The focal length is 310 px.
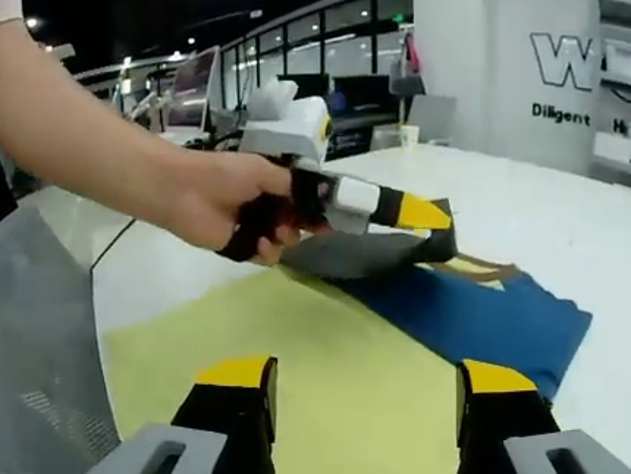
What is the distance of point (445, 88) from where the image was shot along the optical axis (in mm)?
2286

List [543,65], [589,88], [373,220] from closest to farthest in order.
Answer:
[373,220] → [589,88] → [543,65]

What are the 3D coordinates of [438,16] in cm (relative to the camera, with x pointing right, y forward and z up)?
(100.4, 206.2, 193.2)

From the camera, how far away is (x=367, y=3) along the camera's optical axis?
3283 millimetres

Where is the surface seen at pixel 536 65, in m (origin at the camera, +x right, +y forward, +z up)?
(1.752, 1.769, 1.407)

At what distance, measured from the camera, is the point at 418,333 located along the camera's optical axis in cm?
26.8

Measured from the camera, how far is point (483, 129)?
223.0 centimetres

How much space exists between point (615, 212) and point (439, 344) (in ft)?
2.068

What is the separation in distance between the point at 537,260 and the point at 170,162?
446 millimetres

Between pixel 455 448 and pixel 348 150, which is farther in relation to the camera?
pixel 348 150

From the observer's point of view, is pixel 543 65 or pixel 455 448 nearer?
pixel 455 448

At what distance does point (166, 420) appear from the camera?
0.655 feet

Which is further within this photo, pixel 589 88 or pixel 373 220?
pixel 589 88

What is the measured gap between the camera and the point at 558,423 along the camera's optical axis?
0.149 meters

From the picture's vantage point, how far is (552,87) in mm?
1742

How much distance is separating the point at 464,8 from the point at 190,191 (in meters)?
2.787

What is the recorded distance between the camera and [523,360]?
0.682 feet

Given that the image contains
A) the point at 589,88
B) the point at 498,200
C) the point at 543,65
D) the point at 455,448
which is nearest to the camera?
the point at 455,448

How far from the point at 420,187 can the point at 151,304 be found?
1.907 ft

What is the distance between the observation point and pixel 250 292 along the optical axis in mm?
356

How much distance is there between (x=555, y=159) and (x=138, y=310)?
2.785 meters

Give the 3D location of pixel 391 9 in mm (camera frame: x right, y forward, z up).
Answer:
(853, 3082, 2880)

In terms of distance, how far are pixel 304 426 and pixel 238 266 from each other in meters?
0.253
